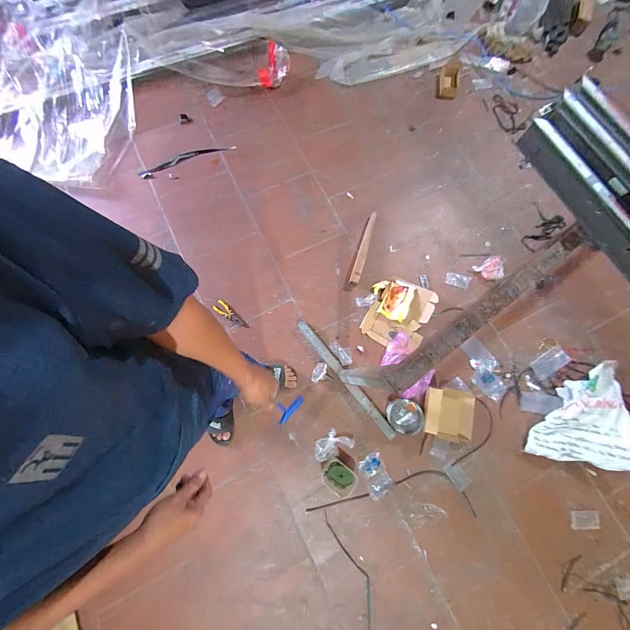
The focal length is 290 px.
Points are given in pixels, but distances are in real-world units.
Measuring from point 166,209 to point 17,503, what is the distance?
59.87 inches

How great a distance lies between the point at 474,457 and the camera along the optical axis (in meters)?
1.271

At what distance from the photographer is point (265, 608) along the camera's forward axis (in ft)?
3.694

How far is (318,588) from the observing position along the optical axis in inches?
44.35

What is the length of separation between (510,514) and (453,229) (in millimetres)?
1329

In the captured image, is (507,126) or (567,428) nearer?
(567,428)

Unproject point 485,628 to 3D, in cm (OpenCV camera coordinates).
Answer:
(65.4, 120.4, 110.3)

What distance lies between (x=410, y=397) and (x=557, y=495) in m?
0.711

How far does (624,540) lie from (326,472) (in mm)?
1238

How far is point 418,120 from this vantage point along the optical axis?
5.474ft

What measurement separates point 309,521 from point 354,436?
1.248 feet

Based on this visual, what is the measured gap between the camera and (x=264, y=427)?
124.6 centimetres

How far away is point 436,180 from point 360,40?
95.9cm

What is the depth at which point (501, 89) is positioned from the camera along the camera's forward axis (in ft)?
5.721

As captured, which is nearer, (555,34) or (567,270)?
(567,270)

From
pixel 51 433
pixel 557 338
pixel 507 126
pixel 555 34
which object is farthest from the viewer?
pixel 555 34

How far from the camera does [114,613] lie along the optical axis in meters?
1.077

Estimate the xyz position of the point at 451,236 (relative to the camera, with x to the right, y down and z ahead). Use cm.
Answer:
(71.6, -41.2, 151.1)

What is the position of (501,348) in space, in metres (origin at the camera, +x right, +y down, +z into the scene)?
(0.879, 0.157, 1.350)

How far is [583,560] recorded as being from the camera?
1.154 m

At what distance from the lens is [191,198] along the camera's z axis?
4.827 feet

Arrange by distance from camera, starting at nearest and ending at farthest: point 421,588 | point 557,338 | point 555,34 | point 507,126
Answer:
point 421,588 < point 557,338 < point 507,126 < point 555,34

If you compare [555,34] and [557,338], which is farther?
[555,34]
